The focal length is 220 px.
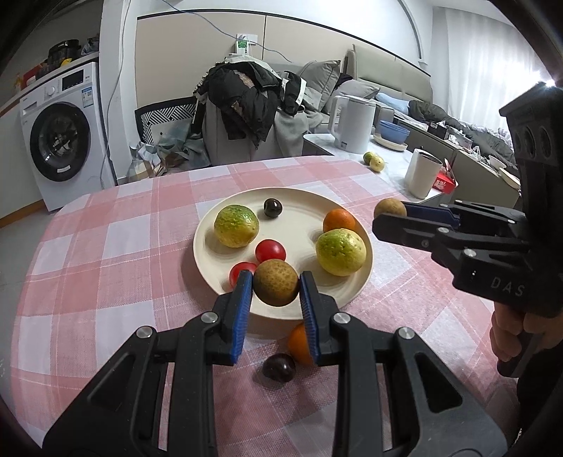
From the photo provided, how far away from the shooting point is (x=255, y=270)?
132 millimetres

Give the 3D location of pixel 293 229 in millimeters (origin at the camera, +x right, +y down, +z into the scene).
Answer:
(23, 11, 286)

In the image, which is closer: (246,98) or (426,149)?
(246,98)

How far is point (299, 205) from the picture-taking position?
31.8 centimetres

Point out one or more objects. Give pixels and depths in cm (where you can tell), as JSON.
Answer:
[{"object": "washing machine", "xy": [63, 134]}, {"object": "cream plate", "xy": [348, 299], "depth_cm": 18.7}, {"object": "round brown fruit", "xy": [275, 287], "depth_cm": 12.3}, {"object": "dark plum", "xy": [279, 367], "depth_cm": 14.0}, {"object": "pink checked cloth", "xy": [106, 246], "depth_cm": 23.9}, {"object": "white cup", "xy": [421, 172], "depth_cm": 53.5}]

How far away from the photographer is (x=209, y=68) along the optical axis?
4.640ft

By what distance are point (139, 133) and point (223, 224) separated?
67.98 inches

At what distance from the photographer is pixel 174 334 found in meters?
0.072

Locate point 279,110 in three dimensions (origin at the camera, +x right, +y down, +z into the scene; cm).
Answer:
(2.3, -62.6, 111.7)

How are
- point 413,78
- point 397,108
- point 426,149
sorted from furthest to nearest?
point 413,78
point 397,108
point 426,149

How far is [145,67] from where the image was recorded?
3.818 ft

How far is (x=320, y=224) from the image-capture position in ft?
0.970

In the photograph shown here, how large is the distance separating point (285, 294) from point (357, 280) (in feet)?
0.409

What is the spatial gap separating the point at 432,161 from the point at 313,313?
0.639 metres

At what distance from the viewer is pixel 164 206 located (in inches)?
12.47

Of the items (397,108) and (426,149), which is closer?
(426,149)

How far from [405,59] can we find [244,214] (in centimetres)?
343.1

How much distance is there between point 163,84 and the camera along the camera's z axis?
52.40 inches
